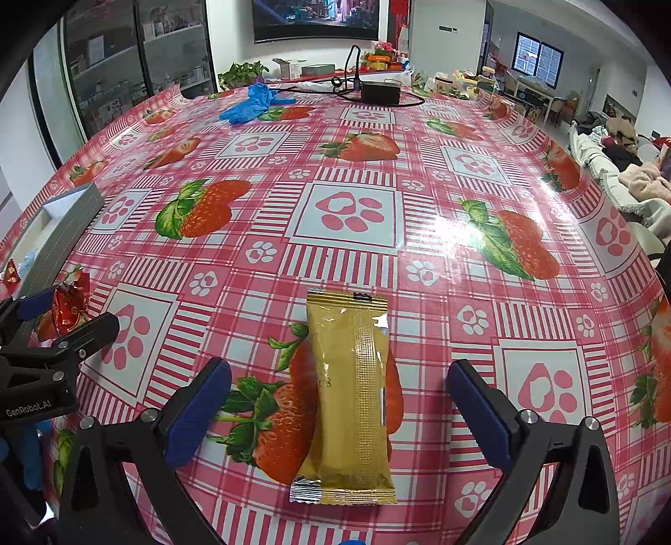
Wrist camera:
measured depth of the spot at (131, 290):
0.136 metres
depth of the spot at (274, 242):
0.157 metres
estimated depth of the spot at (117, 324):
0.116 metres
3D dist the spot at (385, 229) to the spot at (380, 66):
3.361 metres
the spot at (254, 284) z distance from camera:
0.139 metres
farther target (the spot at (380, 66), the spot at (385, 229)):
The spot at (380, 66)
depth to the spot at (354, 214):
0.172 metres
